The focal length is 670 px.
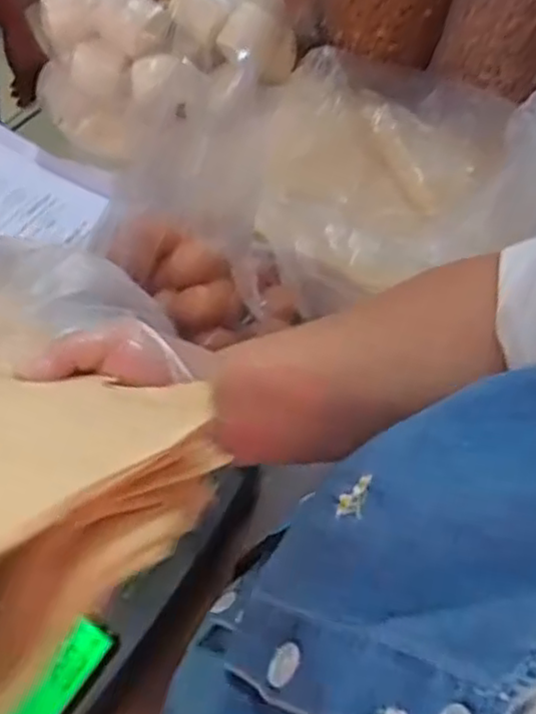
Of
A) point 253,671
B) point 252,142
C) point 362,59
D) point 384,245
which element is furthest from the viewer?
point 362,59

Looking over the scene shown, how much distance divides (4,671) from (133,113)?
65.1 centimetres

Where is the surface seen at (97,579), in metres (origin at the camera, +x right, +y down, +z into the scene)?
(-0.066, 0.086, 0.268)

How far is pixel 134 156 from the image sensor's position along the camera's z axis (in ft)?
2.626

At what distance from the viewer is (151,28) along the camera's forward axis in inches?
28.62

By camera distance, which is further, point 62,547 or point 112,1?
point 112,1

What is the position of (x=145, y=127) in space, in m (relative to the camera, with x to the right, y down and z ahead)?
(-0.144, -0.270, 0.771)

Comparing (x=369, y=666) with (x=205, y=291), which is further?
(x=205, y=291)

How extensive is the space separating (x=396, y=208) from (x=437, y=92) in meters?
0.172

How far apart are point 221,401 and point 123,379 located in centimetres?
5.5

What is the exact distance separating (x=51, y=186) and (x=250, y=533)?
46.6 centimetres

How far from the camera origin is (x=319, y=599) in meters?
0.297

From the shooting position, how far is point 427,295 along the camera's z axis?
1.331 ft

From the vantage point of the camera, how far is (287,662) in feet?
0.957

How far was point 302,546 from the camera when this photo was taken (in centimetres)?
32.4

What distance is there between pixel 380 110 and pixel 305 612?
0.593m

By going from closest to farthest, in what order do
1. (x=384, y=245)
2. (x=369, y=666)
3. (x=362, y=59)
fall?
(x=369, y=666)
(x=384, y=245)
(x=362, y=59)

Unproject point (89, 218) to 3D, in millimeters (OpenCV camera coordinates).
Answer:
(-204, -158, 757)

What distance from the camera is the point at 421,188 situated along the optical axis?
0.727 meters

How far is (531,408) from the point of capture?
0.265 m

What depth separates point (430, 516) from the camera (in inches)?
10.58

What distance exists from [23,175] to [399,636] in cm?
70.9

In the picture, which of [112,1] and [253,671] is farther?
[112,1]
